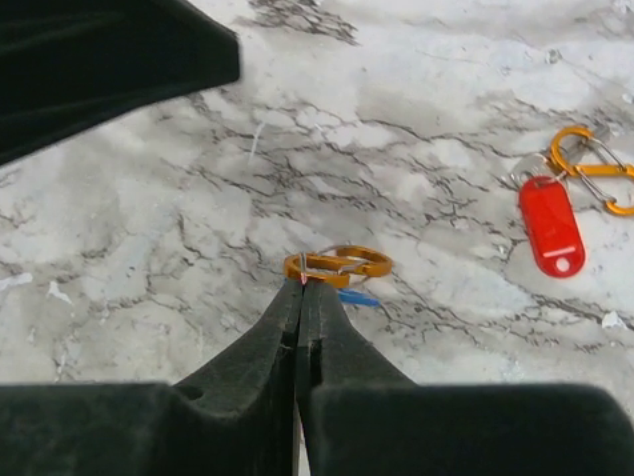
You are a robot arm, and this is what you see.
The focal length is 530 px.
Comparing how far the point at (5, 126) and the point at (502, 210) are from the camera, the farther is the point at (502, 210).
Comparing how far the point at (622, 38) and the point at (376, 374) are from the camera, the farther is the point at (622, 38).
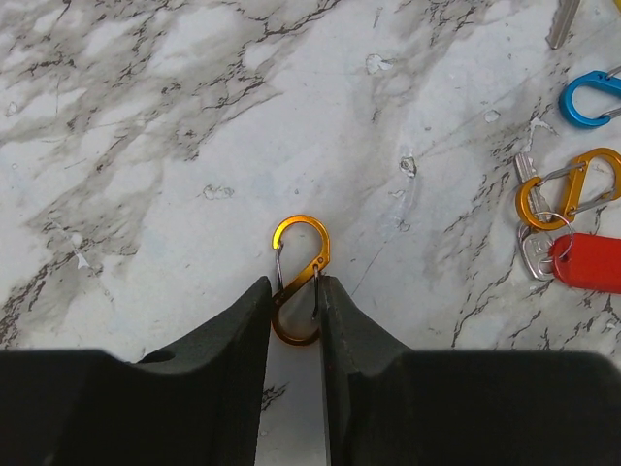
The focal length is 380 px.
Comparing how far the point at (212, 367) and the point at (487, 16) are from the camera, the farther is the point at (487, 16).
